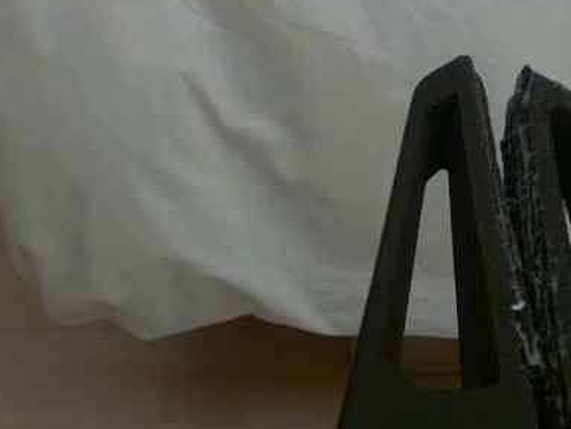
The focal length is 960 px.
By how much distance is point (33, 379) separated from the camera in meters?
1.018

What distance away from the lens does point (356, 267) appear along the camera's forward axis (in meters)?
0.675

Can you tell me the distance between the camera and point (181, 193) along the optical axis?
2.118 ft

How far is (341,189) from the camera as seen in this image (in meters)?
0.633

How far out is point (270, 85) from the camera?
2.017ft

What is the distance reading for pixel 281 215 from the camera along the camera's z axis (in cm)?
66.0

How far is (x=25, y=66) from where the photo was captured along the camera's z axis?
0.628m

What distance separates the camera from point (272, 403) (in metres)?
0.960

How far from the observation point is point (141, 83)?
2.031ft
